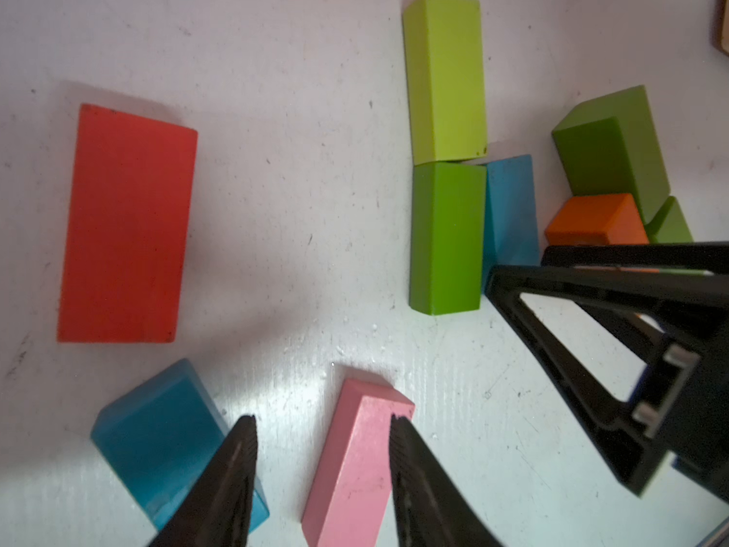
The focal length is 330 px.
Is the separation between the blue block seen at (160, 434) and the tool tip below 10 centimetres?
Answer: Yes
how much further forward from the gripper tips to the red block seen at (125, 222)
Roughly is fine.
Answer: 2 centimetres
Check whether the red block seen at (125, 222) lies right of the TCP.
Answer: No
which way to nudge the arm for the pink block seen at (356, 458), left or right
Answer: Right
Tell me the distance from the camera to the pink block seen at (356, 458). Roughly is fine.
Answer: 13 centimetres
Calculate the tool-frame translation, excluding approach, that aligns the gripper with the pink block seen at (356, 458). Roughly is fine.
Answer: Right: 1 centimetre / down: 4 centimetres
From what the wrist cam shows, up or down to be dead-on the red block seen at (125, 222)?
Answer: Up
